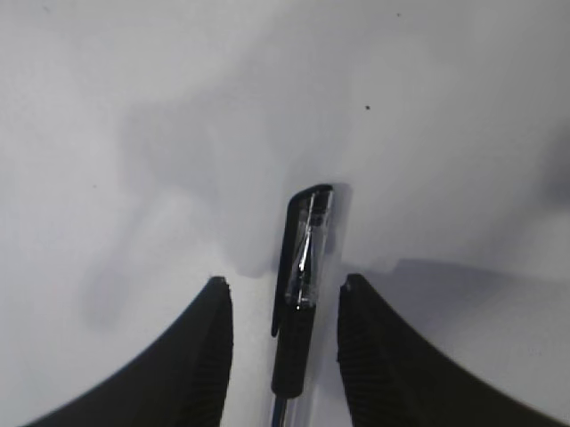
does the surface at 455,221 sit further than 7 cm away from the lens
Yes.
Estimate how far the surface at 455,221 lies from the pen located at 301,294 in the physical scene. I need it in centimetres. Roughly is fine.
5 cm.
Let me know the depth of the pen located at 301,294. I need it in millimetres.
137 mm.
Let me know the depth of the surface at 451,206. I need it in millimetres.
136 mm.
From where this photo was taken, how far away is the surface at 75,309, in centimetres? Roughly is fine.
15 cm.
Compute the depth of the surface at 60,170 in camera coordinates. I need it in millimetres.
146 mm.
